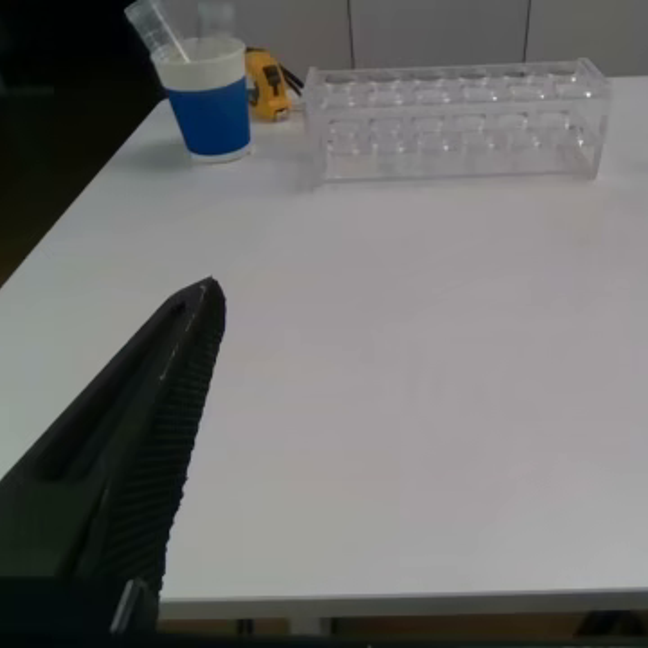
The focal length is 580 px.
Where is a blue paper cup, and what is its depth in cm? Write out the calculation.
Location: (206, 81)
Endpoints: (198, 41), (206, 161)
Size in the image = sqrt((206 - 198)^2 + (161 - 41)^2) = 120 px
True size: about 9.8 cm
Depth = focal length * true size / size in the image = 580 * 9.8 / 120 = 47.4 cm
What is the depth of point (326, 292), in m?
0.373
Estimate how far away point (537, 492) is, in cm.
25.6
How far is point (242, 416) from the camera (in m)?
0.297
